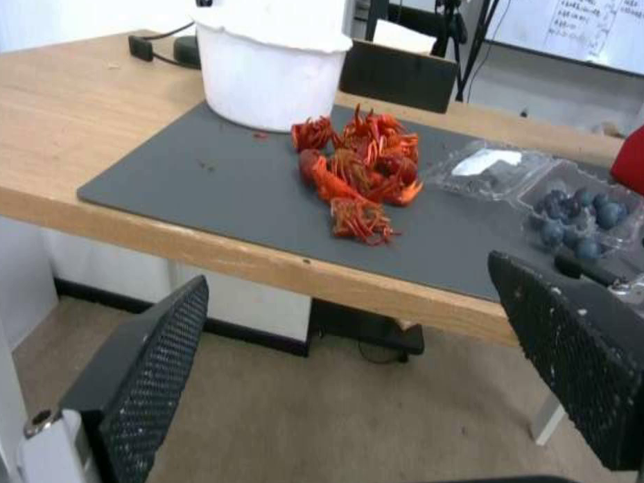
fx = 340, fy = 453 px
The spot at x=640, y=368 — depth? 63 mm
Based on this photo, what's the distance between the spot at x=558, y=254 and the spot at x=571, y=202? 96 mm
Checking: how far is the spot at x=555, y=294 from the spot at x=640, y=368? 23 mm
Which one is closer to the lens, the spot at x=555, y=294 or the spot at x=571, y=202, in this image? the spot at x=555, y=294
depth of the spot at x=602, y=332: 72 mm
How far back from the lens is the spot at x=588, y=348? 73 mm
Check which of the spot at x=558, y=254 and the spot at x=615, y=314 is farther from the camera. the spot at x=558, y=254
